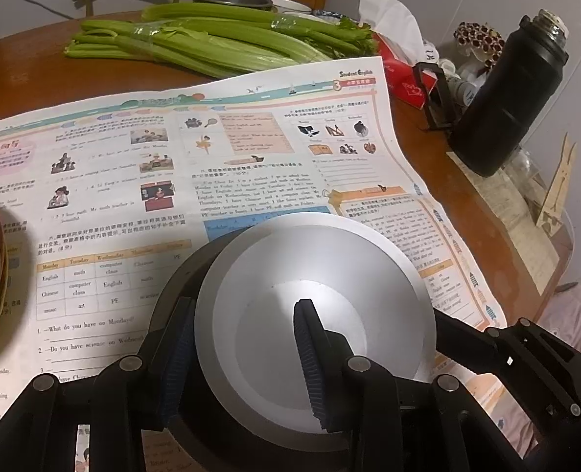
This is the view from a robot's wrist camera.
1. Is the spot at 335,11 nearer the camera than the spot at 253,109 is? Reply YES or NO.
NO
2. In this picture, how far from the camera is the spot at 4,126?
7.8in
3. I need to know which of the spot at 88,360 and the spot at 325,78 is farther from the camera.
The spot at 325,78
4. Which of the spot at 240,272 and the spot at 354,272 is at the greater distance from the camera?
The spot at 354,272
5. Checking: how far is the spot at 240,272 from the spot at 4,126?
12.6in
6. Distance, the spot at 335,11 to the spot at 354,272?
51.8in
